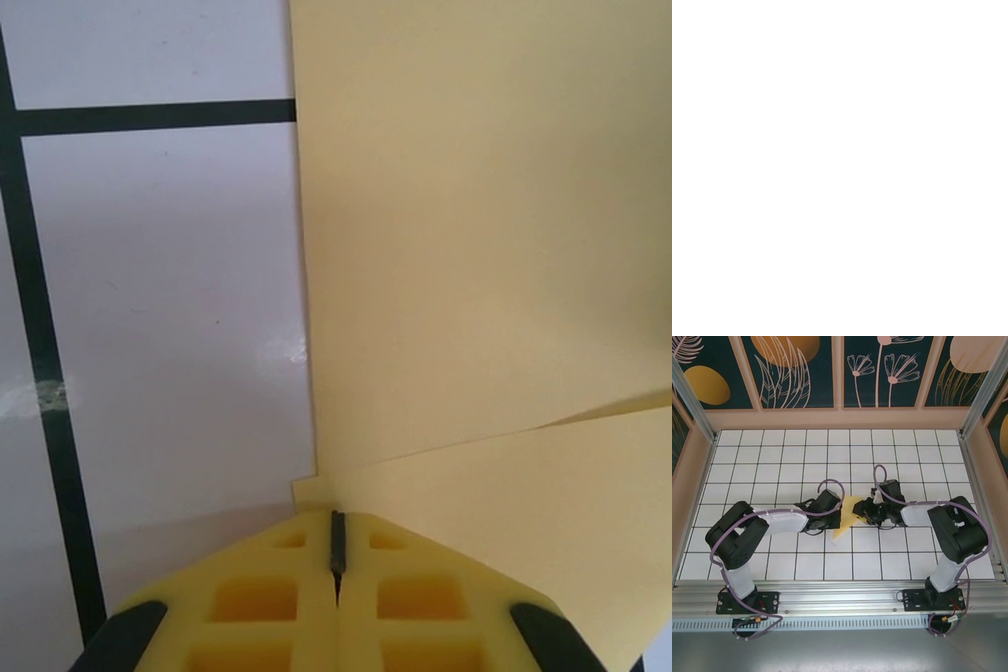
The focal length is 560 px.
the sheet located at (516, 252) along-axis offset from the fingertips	0.032 m
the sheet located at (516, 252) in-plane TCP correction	0.033 m to the right, 0.041 m up
